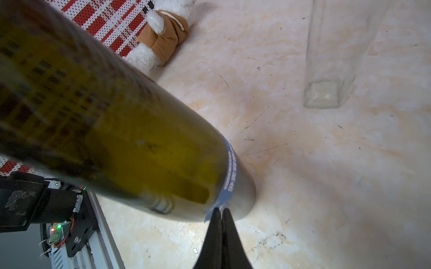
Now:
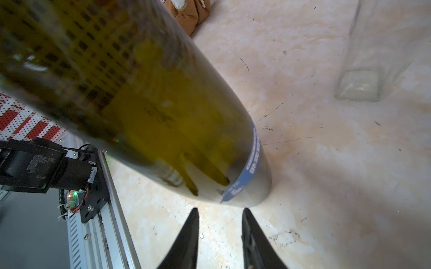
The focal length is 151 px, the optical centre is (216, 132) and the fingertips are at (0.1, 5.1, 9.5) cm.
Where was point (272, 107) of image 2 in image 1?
[252, 119]
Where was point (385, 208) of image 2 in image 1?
[353, 201]
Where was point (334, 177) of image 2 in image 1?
[310, 178]
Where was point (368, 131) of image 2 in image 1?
[333, 134]
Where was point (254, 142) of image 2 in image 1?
[230, 164]
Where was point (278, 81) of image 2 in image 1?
[254, 95]
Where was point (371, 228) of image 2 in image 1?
[344, 221]
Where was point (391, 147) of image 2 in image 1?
[353, 146]
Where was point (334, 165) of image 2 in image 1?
[309, 168]
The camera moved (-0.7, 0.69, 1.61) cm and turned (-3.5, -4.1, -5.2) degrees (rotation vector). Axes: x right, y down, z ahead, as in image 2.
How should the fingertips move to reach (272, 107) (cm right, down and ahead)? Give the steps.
Match in image 1: (252, 119)
Lens distortion: small
Without the rotation = (252, 119) rotated by (3.5, 4.1, 5.2) degrees = (265, 113)
Disparity in x = 265 − 272 = -7 px, too small to triangulate
Depth by eye ≈ 25.7 cm
Right of the camera ≈ 9.5 cm
Down from the camera ≈ -3.9 cm
From the fingertips = (right, down, depth) − fingertips = (9.5, -3.9, 25.7) − (0.1, 5.1, 9.5) = (9.4, -9.0, 16.2) cm
Would the fingertips close on that exact spot? no
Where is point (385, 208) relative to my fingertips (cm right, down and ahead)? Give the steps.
Match in image 1: (353, 201)
Lens distortion: small
Without the rotation = (353, 201) rotated by (3.5, 4.1, 5.2) degrees = (363, 207)
Disparity in x = 363 − 385 = -22 px
Pixels from centre = 363 − 216 = 147 px
Depth = (focal length × move right − pixels from centre × move ahead) ÷ disparity = (151 × (-0.7) − 147 × 1.61) ÷ (-22) = (-105.7 − 236.67) ÷ (-22) = -342.37 ÷ (-22) = 15.6 cm
Right of the camera ≈ 17.5 cm
Down from the camera ≈ 7.4 cm
From the fingertips = (right, down, depth) − fingertips = (17.5, 7.4, 15.6) − (0.1, 5.1, 9.5) = (17.4, 2.3, 6.1) cm
Would the fingertips close on that exact spot? no
